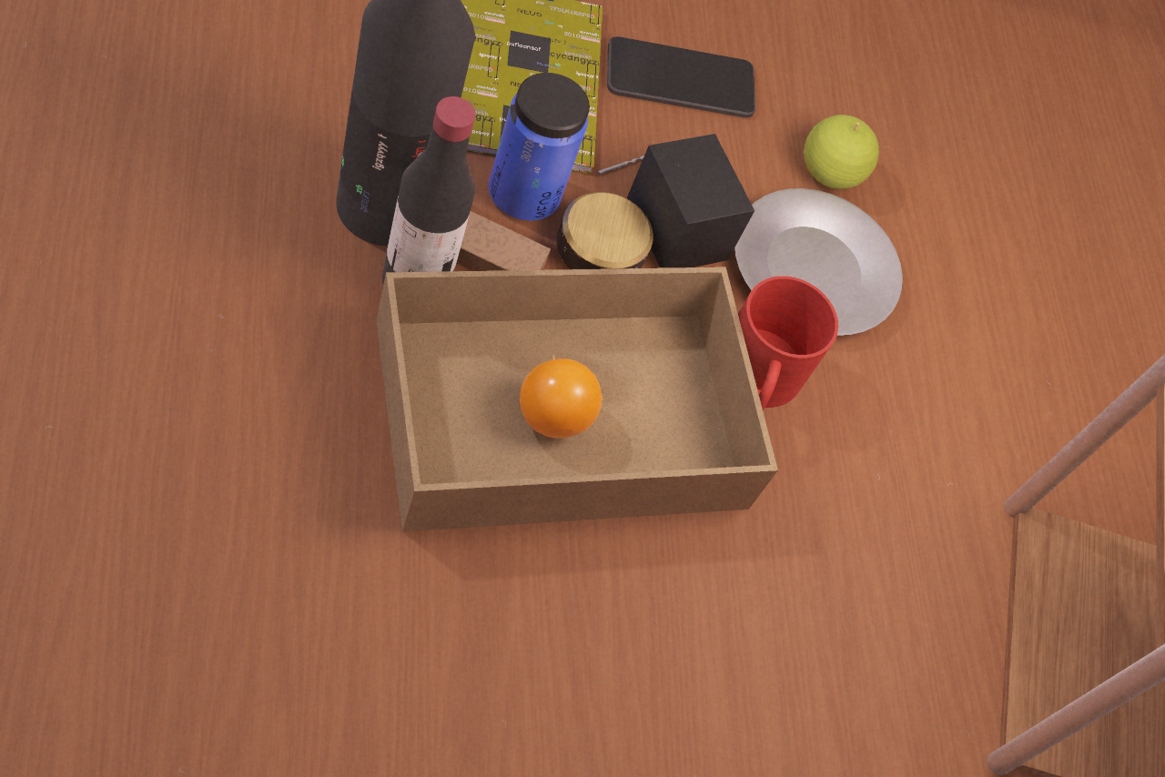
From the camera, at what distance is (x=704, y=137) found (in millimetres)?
1374

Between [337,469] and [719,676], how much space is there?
35.2 cm

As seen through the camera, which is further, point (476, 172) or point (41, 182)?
point (476, 172)

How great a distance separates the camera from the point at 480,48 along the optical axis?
146.0 cm

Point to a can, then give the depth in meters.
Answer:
(603,233), 1.350 meters

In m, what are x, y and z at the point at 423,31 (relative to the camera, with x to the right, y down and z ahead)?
(-0.119, -0.268, 1.120)

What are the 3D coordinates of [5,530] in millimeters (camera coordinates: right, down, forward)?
(-436, 107, 1125)

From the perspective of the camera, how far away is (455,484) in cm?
114.6

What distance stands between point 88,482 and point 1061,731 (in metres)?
0.767

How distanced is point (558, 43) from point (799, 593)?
23.79 inches

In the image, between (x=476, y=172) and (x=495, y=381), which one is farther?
(x=476, y=172)

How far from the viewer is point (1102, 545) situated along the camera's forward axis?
1.334 m

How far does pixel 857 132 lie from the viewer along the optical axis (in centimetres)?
144.1

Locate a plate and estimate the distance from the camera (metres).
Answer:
(824, 254), 1.438 metres

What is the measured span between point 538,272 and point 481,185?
0.167 meters

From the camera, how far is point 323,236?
132.2cm

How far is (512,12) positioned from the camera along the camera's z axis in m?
1.494

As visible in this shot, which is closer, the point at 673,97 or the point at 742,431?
the point at 742,431

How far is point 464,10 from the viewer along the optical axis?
3.770 feet
